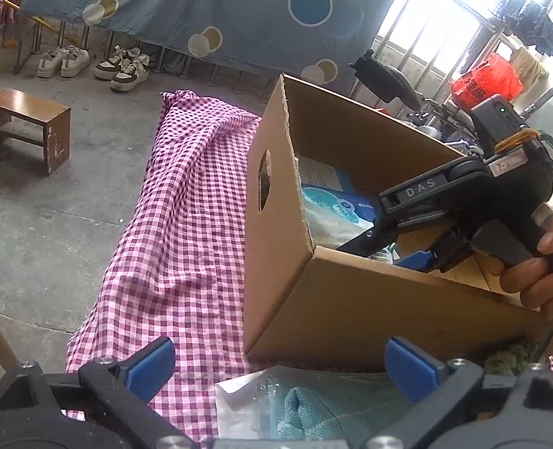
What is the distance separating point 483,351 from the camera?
0.274m

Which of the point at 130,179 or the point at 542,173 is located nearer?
the point at 542,173

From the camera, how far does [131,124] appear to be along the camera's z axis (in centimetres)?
125.6

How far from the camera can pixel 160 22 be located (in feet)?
4.827

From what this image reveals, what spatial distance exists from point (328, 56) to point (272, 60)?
0.277 meters

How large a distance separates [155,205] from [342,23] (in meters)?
1.604

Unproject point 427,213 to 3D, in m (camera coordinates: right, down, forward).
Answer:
(0.092, -0.008, 0.205)

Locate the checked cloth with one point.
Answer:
[182, 228]

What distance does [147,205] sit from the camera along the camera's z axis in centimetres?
29.8

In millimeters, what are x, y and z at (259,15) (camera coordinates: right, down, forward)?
(-82, -994, 1491)

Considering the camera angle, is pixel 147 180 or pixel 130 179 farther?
pixel 130 179

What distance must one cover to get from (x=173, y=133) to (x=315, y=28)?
4.645 ft

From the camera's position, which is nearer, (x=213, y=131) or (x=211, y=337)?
(x=211, y=337)

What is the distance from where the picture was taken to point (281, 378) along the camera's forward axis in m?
0.236

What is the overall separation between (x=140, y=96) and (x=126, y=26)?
42.8 cm

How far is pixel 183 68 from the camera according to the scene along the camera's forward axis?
1677 mm

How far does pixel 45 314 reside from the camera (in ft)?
2.126

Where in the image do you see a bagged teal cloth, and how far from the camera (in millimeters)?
(325, 406), 209 millimeters

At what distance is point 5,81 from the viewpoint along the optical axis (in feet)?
3.922
